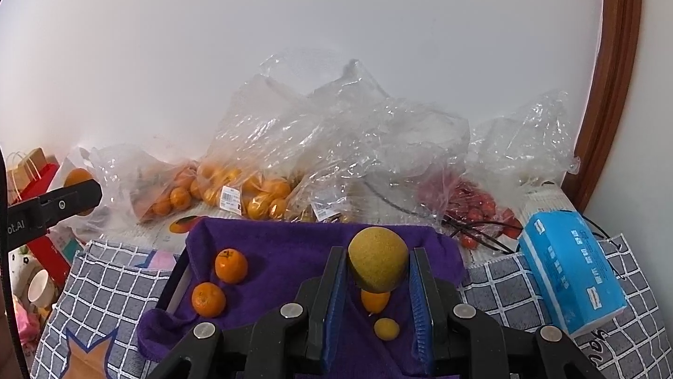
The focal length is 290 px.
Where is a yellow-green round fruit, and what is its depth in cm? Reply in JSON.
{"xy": [378, 253], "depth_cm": 11.1}
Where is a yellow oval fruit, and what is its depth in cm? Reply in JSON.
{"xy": [386, 328], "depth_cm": 25.9}
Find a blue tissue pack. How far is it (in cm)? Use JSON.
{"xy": [579, 288], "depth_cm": 23.2}
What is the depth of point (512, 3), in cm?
34.4
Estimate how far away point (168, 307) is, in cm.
25.4
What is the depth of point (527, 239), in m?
0.326
